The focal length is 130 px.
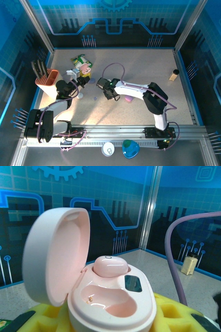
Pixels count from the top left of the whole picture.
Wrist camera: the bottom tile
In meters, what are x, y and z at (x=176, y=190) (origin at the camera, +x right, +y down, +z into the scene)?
(0.379, -0.333, 0.766)

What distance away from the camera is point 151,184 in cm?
83.1

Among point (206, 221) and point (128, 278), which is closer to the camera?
point (128, 278)

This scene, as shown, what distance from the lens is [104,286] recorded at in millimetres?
70

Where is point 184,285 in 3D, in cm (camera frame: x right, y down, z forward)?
(31.0, 15.2, 55.4)

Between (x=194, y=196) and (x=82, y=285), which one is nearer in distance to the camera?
(x=82, y=285)

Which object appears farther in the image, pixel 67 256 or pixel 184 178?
pixel 184 178

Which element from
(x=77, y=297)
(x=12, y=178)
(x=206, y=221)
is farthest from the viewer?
(x=206, y=221)

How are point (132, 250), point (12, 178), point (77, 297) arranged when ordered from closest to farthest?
point (77, 297)
point (12, 178)
point (132, 250)

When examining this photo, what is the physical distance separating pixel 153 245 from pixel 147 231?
10.3 centimetres

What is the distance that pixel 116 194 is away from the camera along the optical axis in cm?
68.2

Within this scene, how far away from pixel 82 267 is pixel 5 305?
407mm

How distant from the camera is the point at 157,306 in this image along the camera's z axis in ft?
0.220

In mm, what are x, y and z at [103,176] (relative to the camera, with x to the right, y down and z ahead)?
(-33, -321, 595)

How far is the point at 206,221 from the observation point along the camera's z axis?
0.687m

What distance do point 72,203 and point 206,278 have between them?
0.695 metres

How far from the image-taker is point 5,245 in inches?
16.83

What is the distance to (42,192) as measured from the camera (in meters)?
0.453

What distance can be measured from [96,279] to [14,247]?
0.487 meters

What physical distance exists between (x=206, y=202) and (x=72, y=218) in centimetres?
81.8

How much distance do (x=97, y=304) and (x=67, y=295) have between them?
0.016m

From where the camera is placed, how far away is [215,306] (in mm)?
448

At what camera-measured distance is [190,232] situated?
2.460 feet
